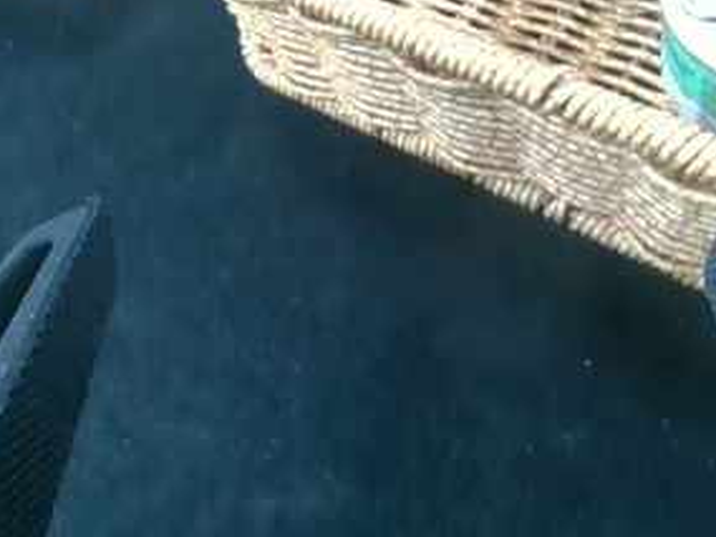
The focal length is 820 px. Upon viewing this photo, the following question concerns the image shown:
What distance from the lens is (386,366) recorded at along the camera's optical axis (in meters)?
0.226

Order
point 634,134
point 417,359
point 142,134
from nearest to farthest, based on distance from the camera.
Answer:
point 634,134
point 417,359
point 142,134

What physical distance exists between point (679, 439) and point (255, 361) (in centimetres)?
11.5

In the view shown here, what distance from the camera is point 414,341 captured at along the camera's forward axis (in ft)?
0.741

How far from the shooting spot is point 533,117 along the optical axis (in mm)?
185

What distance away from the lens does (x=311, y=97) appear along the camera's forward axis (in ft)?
0.852

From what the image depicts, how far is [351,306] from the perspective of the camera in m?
0.235

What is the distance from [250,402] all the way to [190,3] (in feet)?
0.497

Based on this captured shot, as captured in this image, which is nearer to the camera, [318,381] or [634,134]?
[634,134]

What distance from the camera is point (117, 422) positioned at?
24.1 cm

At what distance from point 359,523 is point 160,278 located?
0.325 ft

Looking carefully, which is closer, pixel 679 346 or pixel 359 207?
pixel 679 346

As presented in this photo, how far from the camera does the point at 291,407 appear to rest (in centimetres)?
22.8

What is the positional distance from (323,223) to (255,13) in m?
0.063

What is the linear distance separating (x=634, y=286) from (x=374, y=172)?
8.3 centimetres

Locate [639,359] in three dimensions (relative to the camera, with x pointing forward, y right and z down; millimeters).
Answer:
(208, 71, 23)

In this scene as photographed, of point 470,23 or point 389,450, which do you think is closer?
point 389,450

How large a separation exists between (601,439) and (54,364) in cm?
14.5

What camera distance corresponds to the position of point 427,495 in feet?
0.688

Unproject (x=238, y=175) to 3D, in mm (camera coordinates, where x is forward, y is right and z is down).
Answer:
(263, -38, -30)

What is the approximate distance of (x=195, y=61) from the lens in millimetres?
286

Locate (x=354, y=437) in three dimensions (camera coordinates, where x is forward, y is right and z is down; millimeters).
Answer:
(220, -1, 45)

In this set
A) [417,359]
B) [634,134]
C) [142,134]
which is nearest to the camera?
[634,134]
